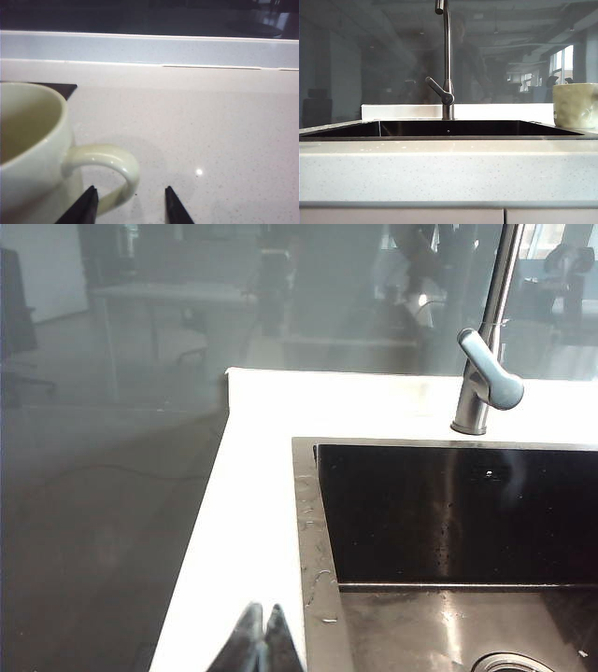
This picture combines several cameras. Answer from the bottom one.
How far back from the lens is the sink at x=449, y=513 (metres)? Roughly 0.528 metres from the viewpoint.
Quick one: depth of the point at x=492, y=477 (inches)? Approximately 20.2 inches.
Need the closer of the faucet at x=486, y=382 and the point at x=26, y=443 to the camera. Pretty sure it's the faucet at x=486, y=382.
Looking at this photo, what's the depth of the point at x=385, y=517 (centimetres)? Approximately 52.4 centimetres.
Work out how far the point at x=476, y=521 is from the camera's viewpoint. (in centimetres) I'd say 53.4 centimetres.
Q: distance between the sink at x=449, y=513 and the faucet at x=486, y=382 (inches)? My estimate is 6.5 inches.
